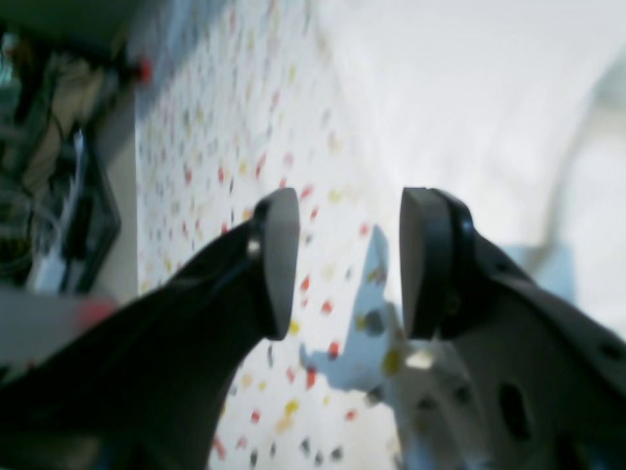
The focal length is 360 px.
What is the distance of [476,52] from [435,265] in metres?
0.151

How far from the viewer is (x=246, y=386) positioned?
25.9 centimetres

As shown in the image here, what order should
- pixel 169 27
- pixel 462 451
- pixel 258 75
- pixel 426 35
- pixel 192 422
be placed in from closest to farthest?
pixel 192 422 → pixel 462 451 → pixel 426 35 → pixel 258 75 → pixel 169 27

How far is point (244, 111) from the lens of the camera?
0.329 metres

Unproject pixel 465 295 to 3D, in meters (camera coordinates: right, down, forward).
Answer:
(0.038, 0.015, 0.084)

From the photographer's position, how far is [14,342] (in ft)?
1.216

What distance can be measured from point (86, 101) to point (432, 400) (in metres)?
0.855

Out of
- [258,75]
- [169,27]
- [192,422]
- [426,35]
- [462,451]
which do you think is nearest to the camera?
[192,422]

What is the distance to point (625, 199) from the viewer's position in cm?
12.0

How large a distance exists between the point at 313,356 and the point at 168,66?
1.464 ft

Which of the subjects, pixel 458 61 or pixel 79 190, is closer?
pixel 458 61

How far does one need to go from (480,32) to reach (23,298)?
45.8 centimetres

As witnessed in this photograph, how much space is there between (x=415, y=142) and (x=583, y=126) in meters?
0.081

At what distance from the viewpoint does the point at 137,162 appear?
19.63 inches

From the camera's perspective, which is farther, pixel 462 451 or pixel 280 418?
pixel 280 418

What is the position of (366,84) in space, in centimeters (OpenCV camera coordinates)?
(3.6, -9.8, 22.9)

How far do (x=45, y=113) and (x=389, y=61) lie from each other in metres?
1.044

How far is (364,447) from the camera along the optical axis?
0.181 metres

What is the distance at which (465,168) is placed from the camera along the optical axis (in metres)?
0.170

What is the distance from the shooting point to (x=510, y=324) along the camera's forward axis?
0.069 meters

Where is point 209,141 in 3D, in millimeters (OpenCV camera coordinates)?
(-100, -92, 366)

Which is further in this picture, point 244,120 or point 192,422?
point 244,120

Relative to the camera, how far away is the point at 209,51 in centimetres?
41.3
